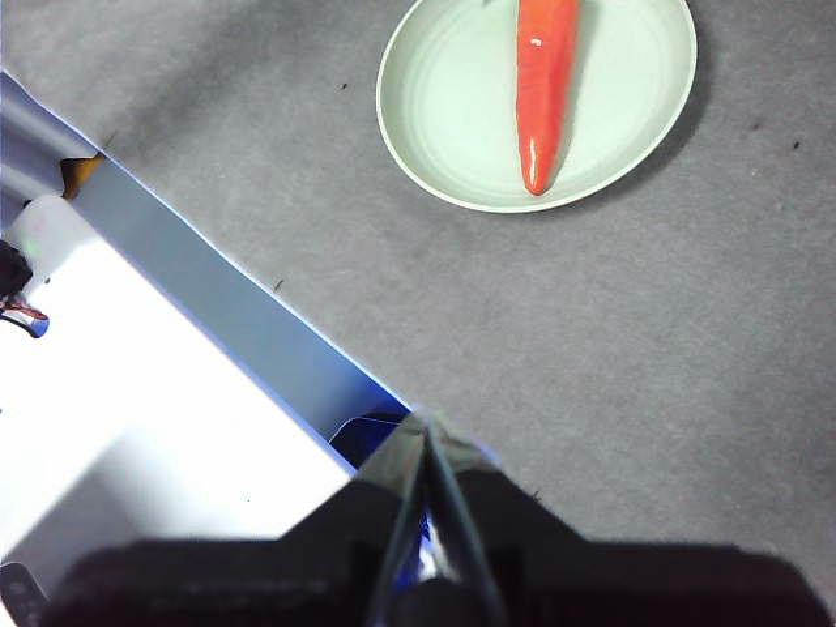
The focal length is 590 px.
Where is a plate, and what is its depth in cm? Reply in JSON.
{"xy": [448, 65], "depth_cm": 42.0}
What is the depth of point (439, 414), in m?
0.353
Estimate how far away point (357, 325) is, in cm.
38.4
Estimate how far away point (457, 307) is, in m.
0.369
